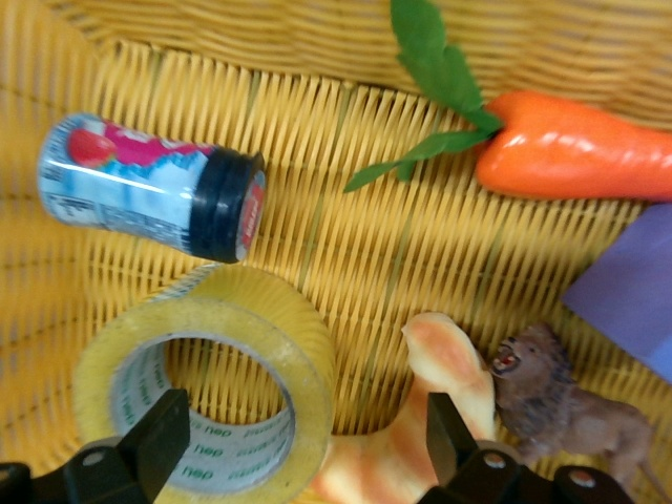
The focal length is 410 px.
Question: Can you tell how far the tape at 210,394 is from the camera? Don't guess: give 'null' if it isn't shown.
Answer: approximately 0.229 m

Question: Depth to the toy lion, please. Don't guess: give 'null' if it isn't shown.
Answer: approximately 0.184 m

